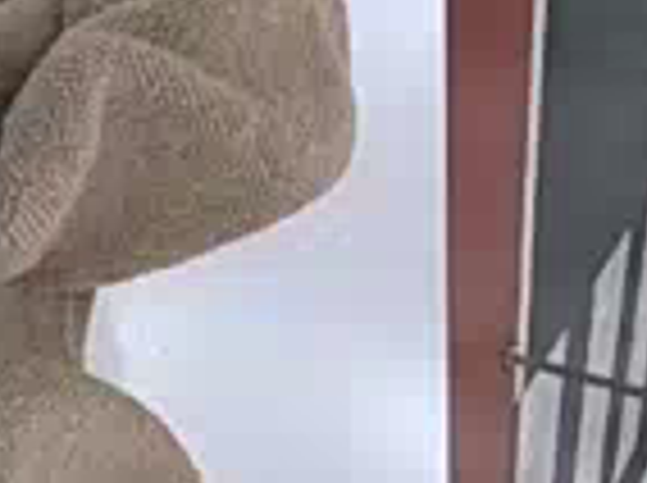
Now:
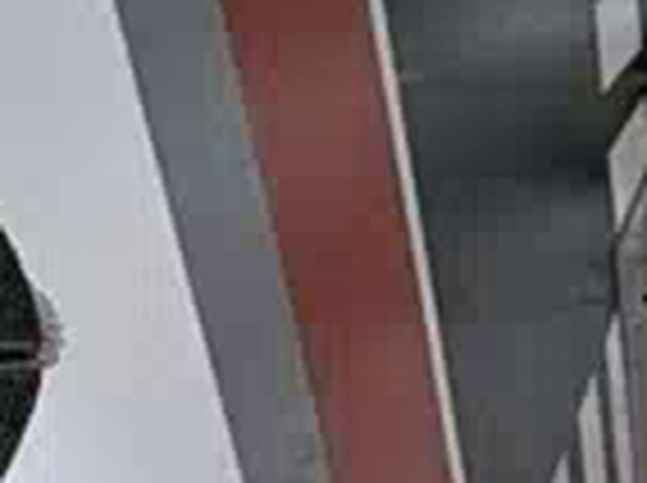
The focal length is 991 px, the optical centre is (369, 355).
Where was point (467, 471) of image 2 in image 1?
[536, 226]
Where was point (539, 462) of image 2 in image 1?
[605, 231]
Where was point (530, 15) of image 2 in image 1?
out of view
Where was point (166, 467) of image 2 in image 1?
[393, 166]
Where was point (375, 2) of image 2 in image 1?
out of view
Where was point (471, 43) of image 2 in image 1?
out of view
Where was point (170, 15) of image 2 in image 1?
out of view
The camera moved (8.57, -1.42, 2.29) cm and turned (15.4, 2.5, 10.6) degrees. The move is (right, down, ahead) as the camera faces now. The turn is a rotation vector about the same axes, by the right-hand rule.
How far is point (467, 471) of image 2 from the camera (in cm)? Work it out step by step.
Same point in image 1: (536, 226)
Lens distortion: small
With the camera's turn undone = (536, 226) rotated by (-15.4, -2.5, -10.6) degrees = (490, 468)
Disparity in x = 490 − 467 = 23 px
Pixels from centre = 490 − 369 = 121 px
Depth = (focal length × move right − pixels from centre × move ahead) ÷ disparity = (991 × 8.57 − 121 × 2.29) ÷ 23 = (8492.87 − 277.09) ÷ 23 = 8215.78 ÷ 23 = 357.2 cm
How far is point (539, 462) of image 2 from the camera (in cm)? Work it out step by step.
Same point in image 1: (605, 231)
Lens distortion: small
With the camera's turn undone = (605, 231) rotated by (-15.4, -2.5, -10.6) degrees = (557, 460)
Disparity in x = 557 − 539 = 18 px
Pixels from centre = 557 − 369 = 188 px
Depth = (focal length × move right − pixels from centre × move ahead) ÷ disparity = (991 × 8.57 − 188 × 2.29) ÷ 18 = (8492.87 − 430.52) ÷ 18 = 8062.35 ÷ 18 = 447.9 cm
